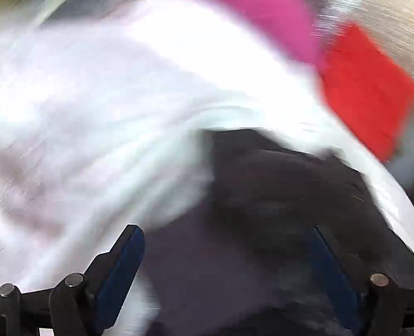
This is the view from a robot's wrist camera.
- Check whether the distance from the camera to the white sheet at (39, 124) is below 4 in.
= No
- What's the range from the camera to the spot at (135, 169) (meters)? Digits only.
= 0.221
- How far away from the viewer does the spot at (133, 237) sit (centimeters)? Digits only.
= 9.9
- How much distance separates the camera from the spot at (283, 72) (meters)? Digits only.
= 0.468
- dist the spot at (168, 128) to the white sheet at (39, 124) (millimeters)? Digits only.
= 141
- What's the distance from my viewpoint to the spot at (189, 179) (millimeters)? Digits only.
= 247
